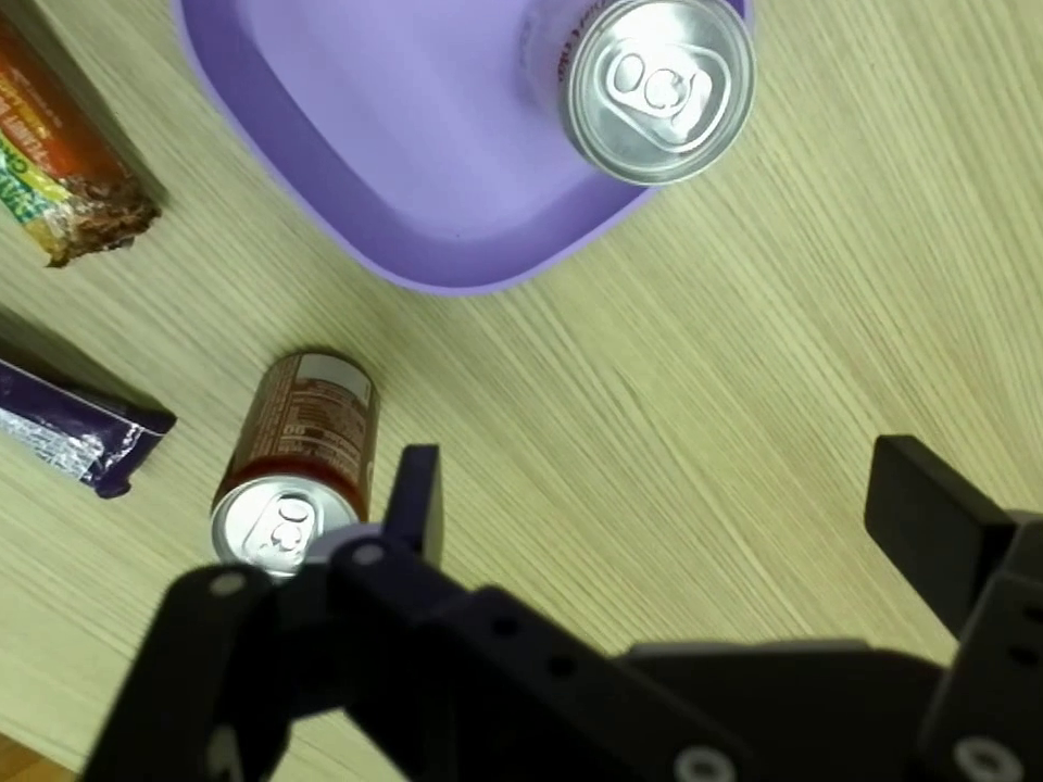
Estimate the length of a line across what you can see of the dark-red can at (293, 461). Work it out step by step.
Real span ≈ 5.6 cm
Edge pixels: (238, 439), (371, 493)
Span in the image = √((371 − 238)² + (493 − 439)²) = 144 px
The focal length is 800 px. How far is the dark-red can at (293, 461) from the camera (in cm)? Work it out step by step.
Distance = focal length × real span ÷ span in the image = 800 × 5.6 ÷ 144 = 31.1 cm
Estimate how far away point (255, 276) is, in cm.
35.0
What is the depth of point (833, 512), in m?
0.445
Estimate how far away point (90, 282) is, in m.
0.344
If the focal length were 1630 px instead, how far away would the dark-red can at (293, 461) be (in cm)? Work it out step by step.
Distance = focal length × real span ÷ span in the image = 1630 × 5.6 ÷ 144 = 63.4 cm
